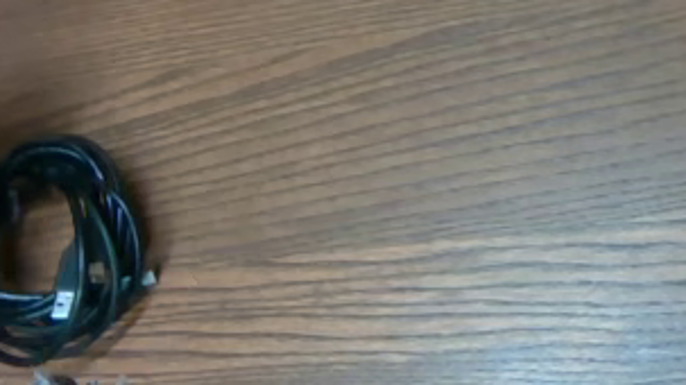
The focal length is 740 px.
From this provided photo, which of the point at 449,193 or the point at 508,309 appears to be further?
the point at 449,193

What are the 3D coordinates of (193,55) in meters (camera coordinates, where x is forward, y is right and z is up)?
(0.444, -0.085, 0.080)

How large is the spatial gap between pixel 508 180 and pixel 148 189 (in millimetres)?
197

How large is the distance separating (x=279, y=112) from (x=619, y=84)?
0.182 meters

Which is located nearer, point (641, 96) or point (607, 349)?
point (607, 349)

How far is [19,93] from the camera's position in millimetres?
478

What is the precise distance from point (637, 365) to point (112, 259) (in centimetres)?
25.1

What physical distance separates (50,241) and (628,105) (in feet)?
1.035

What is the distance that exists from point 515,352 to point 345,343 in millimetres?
80

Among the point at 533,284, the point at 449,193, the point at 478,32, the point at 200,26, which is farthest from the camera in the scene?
the point at 200,26

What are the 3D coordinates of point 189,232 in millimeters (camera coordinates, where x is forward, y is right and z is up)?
(404, -78, -20)

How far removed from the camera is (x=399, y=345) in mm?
345

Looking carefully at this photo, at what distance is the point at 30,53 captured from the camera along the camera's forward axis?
0.487 metres

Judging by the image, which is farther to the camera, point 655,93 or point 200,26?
point 200,26

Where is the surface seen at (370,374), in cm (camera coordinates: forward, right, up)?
(34.5, 1.4, -8.3)

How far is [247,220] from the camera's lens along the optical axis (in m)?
0.394

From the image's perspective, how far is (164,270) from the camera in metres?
0.402

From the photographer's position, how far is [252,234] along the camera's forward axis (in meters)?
0.391

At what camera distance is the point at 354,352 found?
0.352 metres

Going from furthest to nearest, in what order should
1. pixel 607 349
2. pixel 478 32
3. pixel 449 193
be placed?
pixel 478 32 → pixel 449 193 → pixel 607 349

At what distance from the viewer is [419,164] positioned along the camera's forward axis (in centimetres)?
37.1

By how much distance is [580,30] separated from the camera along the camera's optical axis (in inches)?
14.38

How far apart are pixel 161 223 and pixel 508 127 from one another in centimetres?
19.0
